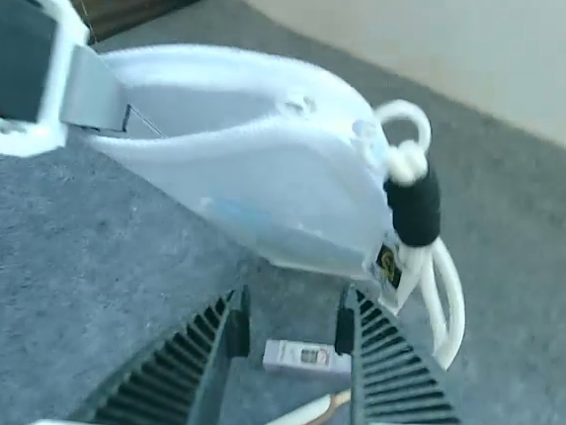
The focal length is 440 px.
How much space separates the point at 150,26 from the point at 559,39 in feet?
1.616

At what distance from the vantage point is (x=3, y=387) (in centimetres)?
28.5

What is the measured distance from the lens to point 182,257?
0.346 m

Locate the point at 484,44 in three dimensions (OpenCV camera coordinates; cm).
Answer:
(18.6, -15.5, 41.4)

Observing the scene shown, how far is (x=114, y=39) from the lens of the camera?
23.43 inches

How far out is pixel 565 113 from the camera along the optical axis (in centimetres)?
39.5

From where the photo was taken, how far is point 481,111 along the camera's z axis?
45.5cm

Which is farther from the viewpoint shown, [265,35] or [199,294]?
[265,35]

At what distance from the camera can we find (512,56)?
1.316 feet

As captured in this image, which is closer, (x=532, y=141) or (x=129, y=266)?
(x=129, y=266)

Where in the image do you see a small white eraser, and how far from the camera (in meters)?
(297,356), 0.278 meters

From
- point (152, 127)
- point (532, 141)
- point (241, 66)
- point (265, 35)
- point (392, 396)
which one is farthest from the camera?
point (265, 35)

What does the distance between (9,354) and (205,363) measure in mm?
269

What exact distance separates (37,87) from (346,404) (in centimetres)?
23.8

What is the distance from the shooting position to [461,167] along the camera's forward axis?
1.324 ft

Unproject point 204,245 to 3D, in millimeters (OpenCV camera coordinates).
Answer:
(-62, 26, 353)

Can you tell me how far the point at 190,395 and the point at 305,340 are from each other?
0.220 metres

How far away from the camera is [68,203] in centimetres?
38.7
